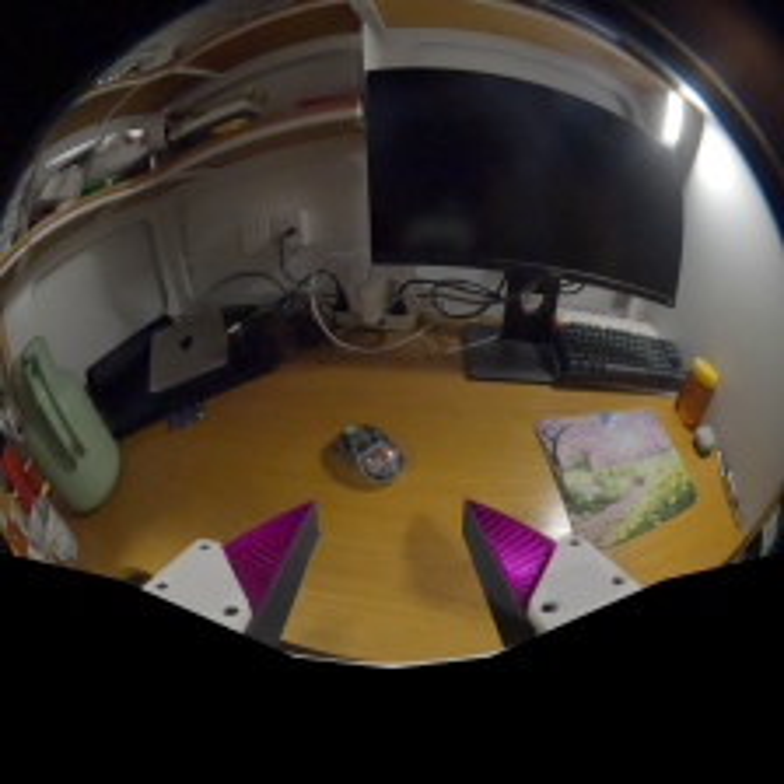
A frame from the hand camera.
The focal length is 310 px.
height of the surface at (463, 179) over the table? About 31.2 cm.
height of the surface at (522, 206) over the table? About 28.1 cm.
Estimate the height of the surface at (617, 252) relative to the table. About 24.5 cm.
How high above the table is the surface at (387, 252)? About 19.9 cm.
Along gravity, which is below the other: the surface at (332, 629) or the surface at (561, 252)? The surface at (332, 629).
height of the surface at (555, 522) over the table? About 0.0 cm.
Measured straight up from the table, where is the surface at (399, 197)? About 28.1 cm.
